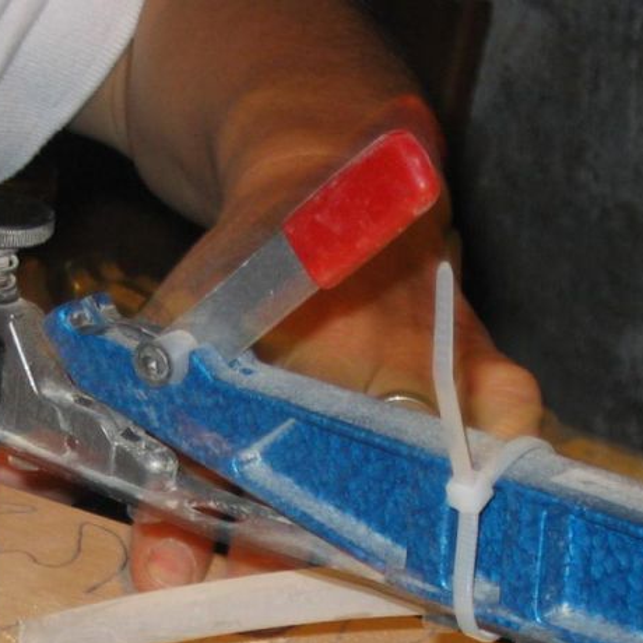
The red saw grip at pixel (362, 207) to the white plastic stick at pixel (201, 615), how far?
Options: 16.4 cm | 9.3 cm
16.4 cm
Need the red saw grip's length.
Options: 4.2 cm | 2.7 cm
4.2 cm
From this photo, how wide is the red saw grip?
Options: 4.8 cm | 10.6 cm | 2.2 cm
2.2 cm
